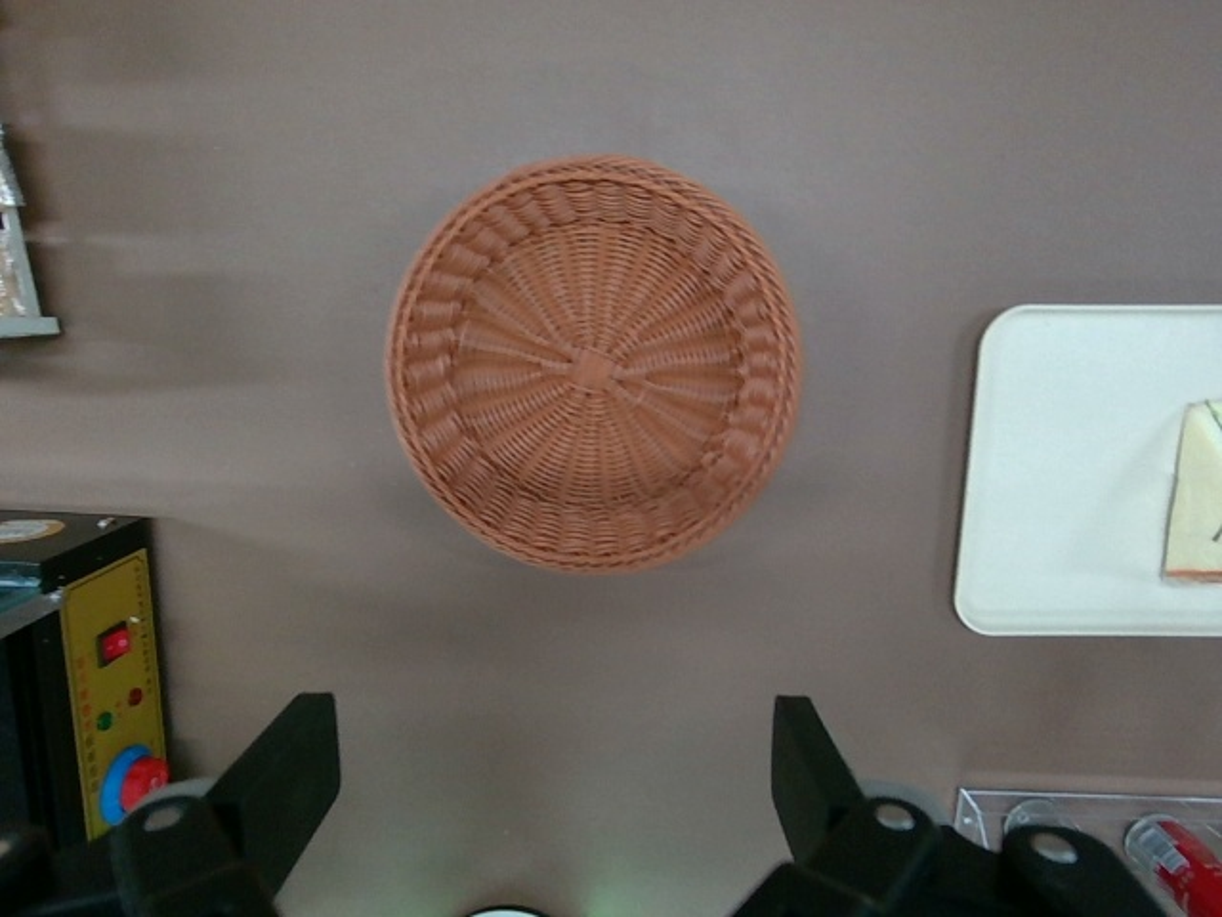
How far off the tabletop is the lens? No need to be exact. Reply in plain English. It's 0.58m up.
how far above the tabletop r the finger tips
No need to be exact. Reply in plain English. The tips are 0.43m up.
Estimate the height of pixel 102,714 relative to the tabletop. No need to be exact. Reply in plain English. It's 0.08m up.
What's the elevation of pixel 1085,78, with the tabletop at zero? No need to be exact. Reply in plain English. It's 0.00m up.
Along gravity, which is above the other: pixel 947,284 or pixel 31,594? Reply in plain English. Pixel 31,594 is higher.
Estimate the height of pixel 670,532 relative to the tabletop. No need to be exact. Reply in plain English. Its height is 0.04m.
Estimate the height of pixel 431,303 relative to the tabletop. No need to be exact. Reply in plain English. Its height is 0.04m.
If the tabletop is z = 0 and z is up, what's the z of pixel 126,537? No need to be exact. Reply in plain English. It's 0.04m up.
